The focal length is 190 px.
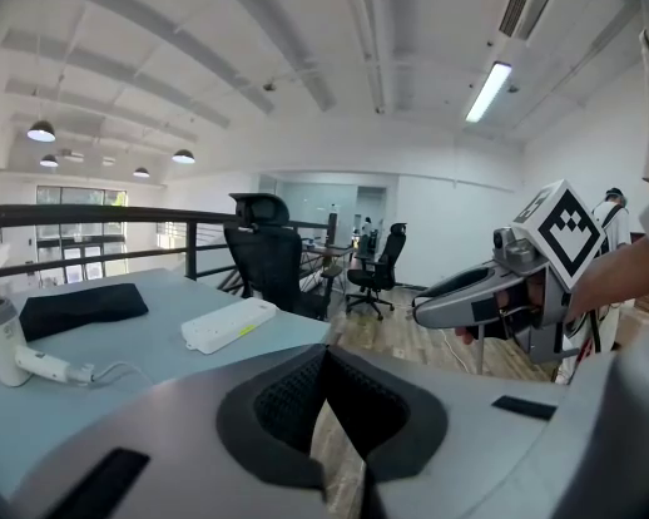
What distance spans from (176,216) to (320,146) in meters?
3.586

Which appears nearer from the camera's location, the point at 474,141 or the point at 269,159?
the point at 474,141

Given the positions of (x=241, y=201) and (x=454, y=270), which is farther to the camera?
(x=454, y=270)

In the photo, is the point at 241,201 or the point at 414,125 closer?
the point at 241,201

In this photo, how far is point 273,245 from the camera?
0.868 metres

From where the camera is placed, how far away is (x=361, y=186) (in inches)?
191.20

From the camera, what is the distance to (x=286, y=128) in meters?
3.816

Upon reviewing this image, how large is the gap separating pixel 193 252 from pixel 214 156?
16.639 ft

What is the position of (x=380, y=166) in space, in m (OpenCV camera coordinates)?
(1.078, -1.796, 3.321)

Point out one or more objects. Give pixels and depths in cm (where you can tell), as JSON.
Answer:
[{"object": "dryer", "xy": [6, 337]}, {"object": "strip", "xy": [229, 325], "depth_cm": 35.6}]

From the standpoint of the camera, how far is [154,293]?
0.462 metres

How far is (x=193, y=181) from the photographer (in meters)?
4.853

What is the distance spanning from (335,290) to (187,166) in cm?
609.1

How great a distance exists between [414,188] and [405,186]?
17.3 cm

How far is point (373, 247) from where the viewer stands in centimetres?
525.0

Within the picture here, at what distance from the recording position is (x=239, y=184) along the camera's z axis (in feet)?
14.287

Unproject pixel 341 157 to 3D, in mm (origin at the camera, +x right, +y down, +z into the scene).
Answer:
(347, -2078, 3531)

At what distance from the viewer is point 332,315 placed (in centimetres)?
215.6
